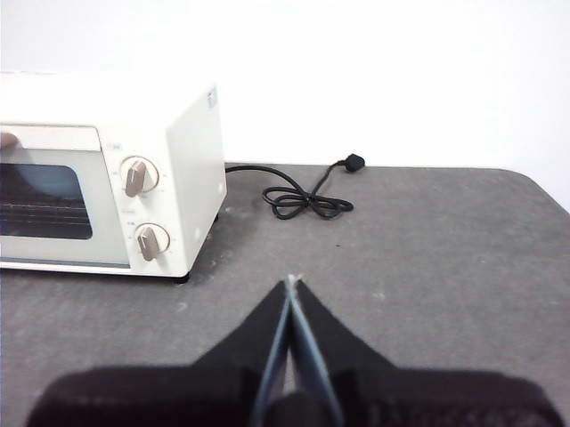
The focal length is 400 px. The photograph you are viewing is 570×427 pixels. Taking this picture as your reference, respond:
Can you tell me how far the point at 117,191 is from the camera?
39.4cm

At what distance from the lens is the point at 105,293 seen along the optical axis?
1.514 feet

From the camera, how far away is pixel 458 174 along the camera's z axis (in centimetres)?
76.4

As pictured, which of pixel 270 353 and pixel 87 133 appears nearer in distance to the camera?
pixel 270 353

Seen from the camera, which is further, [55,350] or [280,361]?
[55,350]

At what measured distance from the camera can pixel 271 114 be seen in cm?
75.5

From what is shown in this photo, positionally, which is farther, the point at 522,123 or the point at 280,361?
the point at 522,123

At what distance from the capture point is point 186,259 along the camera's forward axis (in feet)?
1.444

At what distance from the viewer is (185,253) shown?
435 millimetres

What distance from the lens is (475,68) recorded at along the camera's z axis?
2.274 feet

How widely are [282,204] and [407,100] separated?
312 mm

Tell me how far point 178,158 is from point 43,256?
200 millimetres

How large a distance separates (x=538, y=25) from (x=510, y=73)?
0.266 ft

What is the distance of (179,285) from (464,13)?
60.6cm

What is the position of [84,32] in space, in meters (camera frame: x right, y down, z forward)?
(-0.362, -0.314, 0.702)

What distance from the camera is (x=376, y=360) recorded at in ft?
0.272

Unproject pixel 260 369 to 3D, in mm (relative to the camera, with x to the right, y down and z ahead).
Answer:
(-6, 30, 76)

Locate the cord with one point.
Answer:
(303, 197)
